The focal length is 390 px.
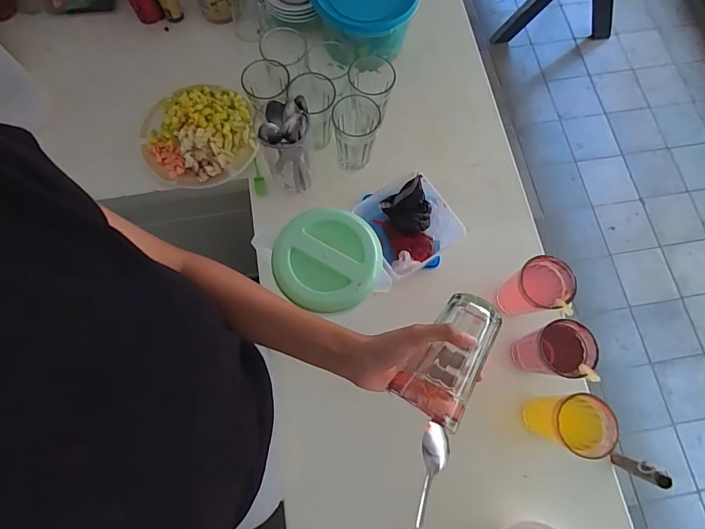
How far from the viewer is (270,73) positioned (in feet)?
2.183

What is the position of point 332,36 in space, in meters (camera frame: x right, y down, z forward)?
(-0.035, -0.405, 0.697)

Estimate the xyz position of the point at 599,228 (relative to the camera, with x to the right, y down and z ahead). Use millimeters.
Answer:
(1028, -150, 1633)

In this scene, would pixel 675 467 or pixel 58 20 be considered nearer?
pixel 58 20

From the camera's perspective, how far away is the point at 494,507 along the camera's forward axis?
1.897 ft

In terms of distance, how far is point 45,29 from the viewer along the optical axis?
0.789 m

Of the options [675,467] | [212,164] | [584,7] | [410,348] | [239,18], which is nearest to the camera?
[410,348]

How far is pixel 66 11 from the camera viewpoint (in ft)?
2.604

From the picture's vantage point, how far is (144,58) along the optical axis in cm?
81.9

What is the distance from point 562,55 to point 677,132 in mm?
649

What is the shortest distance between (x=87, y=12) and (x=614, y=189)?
6.200 ft

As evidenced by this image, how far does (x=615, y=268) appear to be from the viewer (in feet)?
5.177

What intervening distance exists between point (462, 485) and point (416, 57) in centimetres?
83.3

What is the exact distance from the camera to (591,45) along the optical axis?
195.9 centimetres

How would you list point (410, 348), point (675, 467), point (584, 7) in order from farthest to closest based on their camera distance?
1. point (584, 7)
2. point (675, 467)
3. point (410, 348)

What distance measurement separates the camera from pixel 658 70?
1.910 meters

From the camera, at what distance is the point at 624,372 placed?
1.458 meters

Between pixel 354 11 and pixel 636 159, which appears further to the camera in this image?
pixel 636 159

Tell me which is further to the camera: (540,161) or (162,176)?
(540,161)

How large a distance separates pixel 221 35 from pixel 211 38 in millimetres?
23

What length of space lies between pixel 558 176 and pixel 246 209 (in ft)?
4.708

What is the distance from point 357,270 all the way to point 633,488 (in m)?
1.539

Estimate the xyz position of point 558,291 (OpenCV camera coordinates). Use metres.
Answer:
(0.309, 0.040, 0.589)
